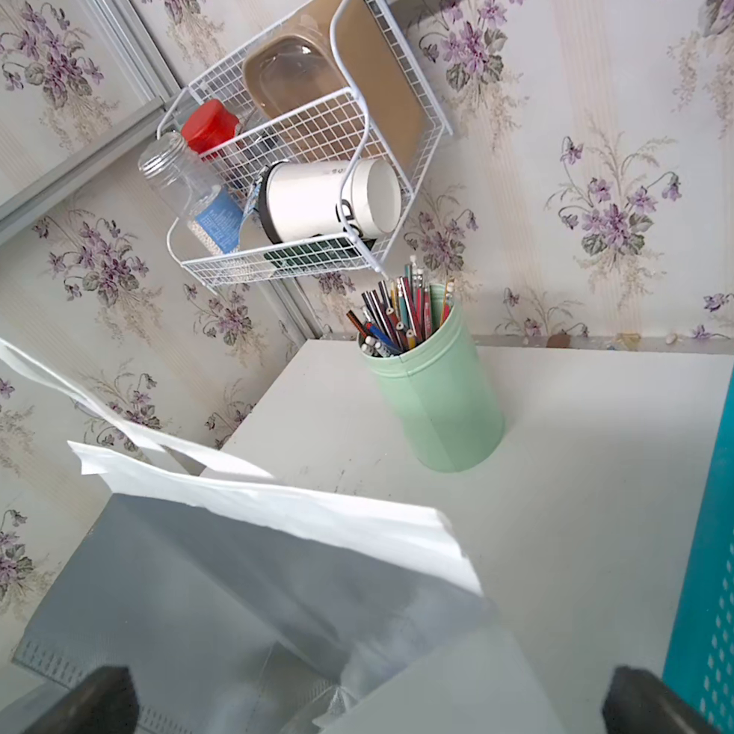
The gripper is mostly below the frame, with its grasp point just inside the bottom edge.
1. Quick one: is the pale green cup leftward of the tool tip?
No.
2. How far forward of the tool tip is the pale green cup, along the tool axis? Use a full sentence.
The forward distance from the fingertips along the gripper's axis to the pale green cup is 36.1 centimetres.
